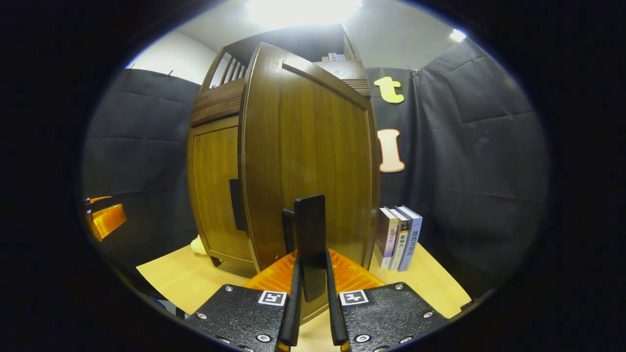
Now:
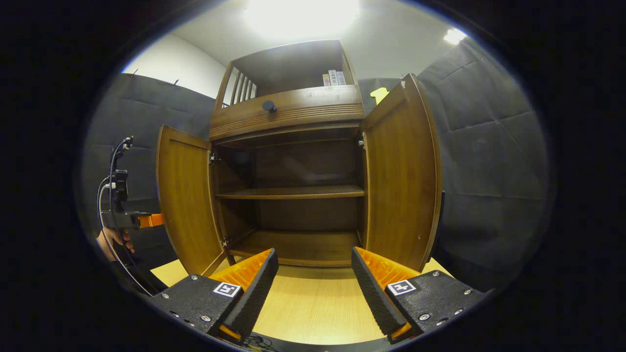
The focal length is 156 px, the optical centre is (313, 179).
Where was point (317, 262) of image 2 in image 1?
hidden
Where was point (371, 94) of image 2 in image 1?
[375, 82]
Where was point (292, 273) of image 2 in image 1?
hidden
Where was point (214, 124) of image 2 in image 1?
[197, 108]
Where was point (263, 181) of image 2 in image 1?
hidden
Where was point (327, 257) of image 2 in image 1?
hidden
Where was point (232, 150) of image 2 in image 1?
hidden
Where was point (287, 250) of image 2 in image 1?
hidden
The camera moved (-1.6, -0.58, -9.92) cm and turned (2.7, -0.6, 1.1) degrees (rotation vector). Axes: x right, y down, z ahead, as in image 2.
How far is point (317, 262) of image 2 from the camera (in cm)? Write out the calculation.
In image 1: hidden, so can't triangulate
Depth ≈ 46.4 cm
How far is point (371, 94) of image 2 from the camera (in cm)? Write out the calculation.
In image 1: (375, 82)
Lens distortion: too large to triangulate
Depth ≈ 103.3 cm
